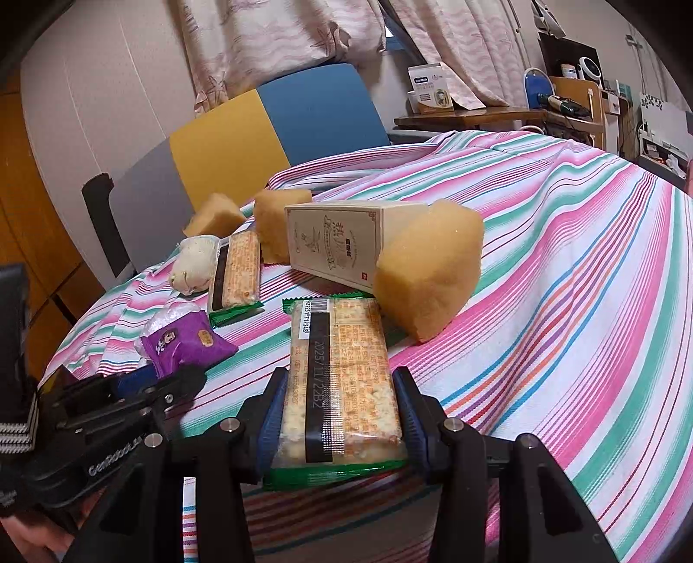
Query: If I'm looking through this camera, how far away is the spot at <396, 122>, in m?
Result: Maybe 1.037 m.
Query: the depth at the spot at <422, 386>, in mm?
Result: 119 mm, roughly.
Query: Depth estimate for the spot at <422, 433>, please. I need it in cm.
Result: That's 7.4 cm.
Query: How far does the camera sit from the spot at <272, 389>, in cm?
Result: Roughly 9.9 cm from the viewpoint.
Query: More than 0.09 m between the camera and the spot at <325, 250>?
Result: Yes
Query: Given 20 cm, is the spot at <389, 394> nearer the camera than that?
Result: Yes
